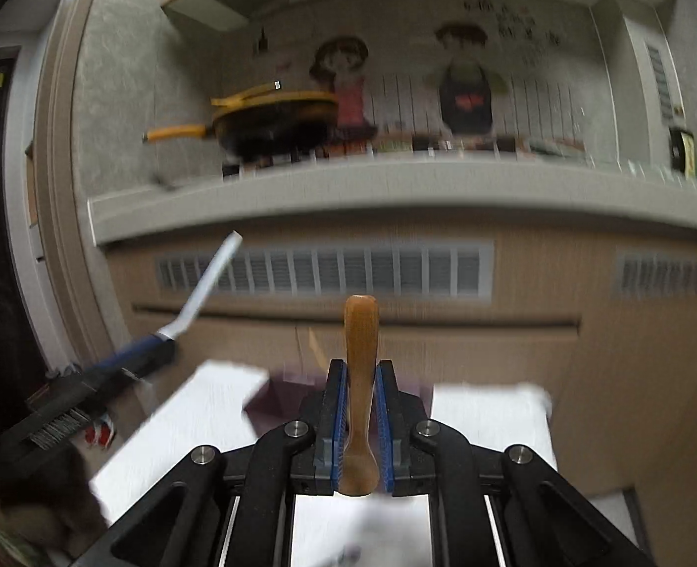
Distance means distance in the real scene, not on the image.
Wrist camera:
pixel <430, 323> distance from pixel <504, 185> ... 21.7 cm
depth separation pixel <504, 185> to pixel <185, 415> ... 10.9 cm
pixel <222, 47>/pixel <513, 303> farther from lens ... Pixel <222, 47>
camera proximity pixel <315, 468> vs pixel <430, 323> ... Pixel <315, 468>
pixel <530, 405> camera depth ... 36.0 cm
